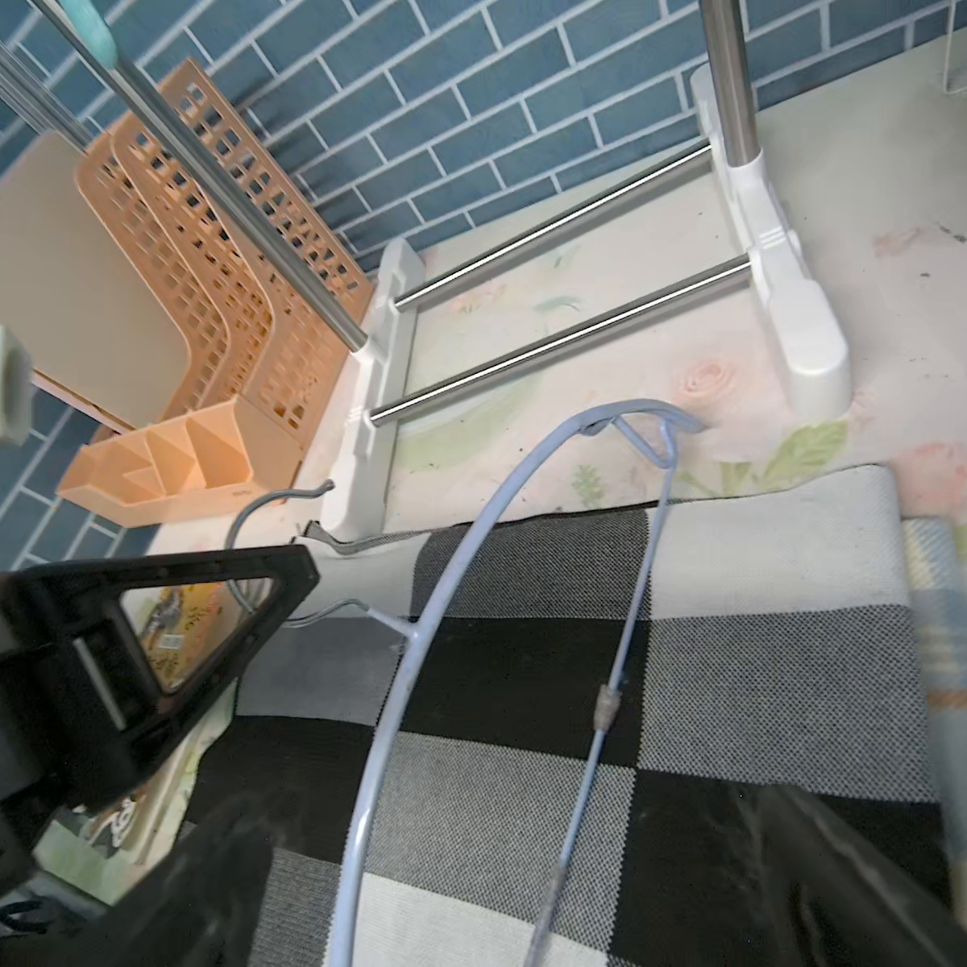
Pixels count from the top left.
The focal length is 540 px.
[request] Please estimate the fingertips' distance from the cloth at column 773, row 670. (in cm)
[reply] ~21.1 cm
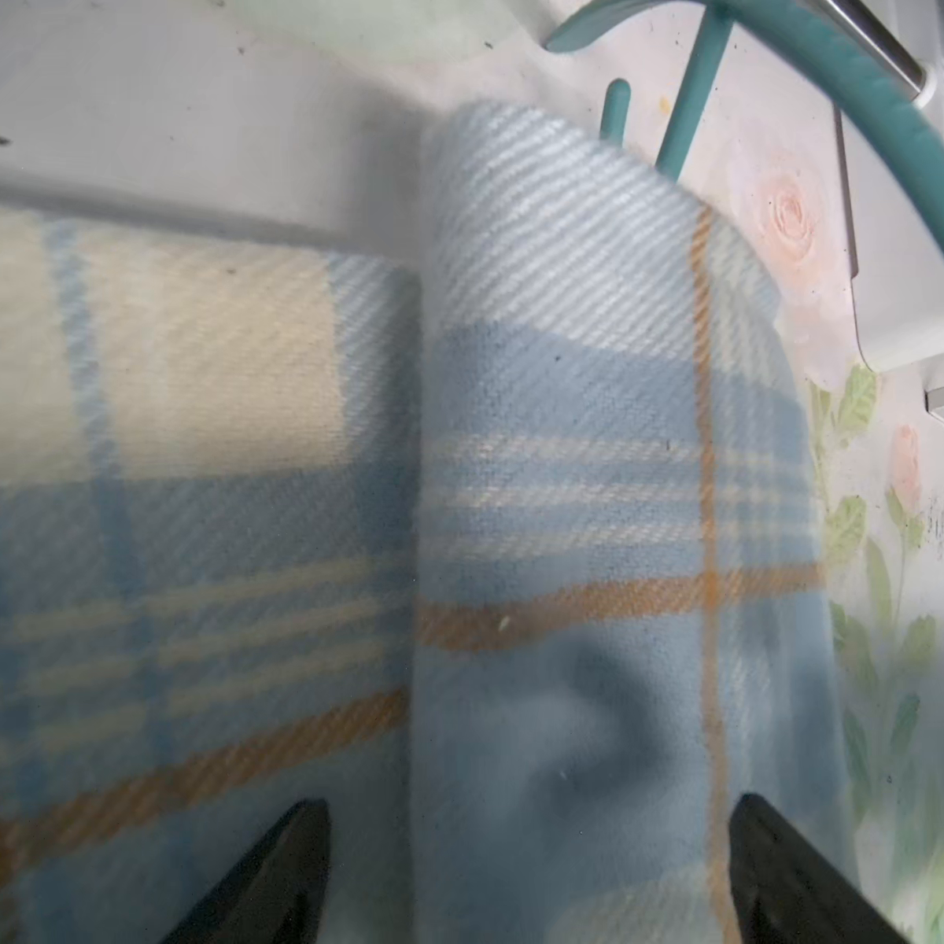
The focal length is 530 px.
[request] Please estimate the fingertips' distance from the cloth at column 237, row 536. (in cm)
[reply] ~6.8 cm
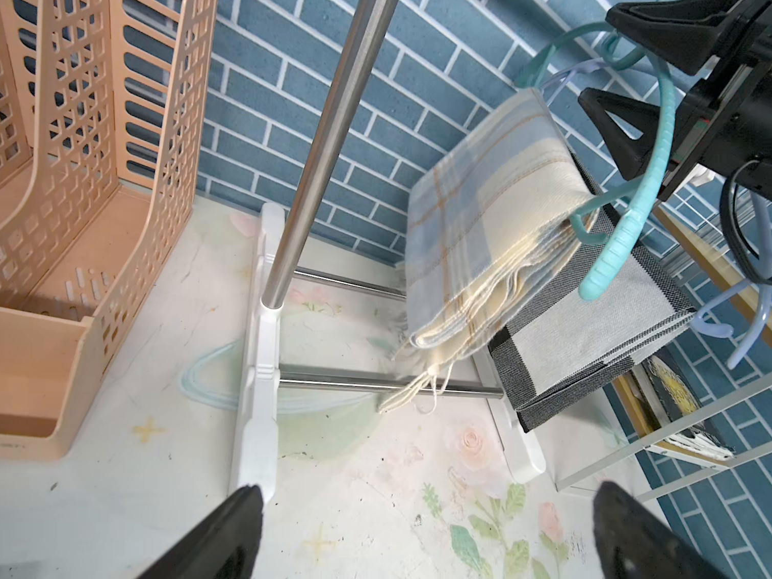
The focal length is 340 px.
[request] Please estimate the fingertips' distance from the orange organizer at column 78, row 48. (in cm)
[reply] ~43.8 cm
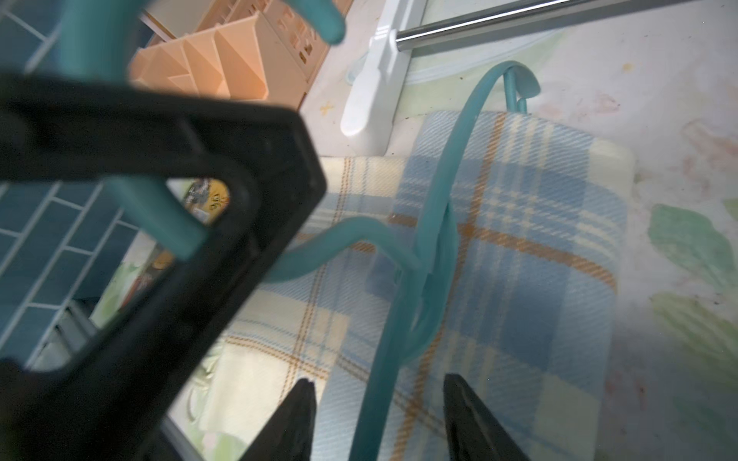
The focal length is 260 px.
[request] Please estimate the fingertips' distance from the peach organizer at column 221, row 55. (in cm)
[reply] ~40.2 cm
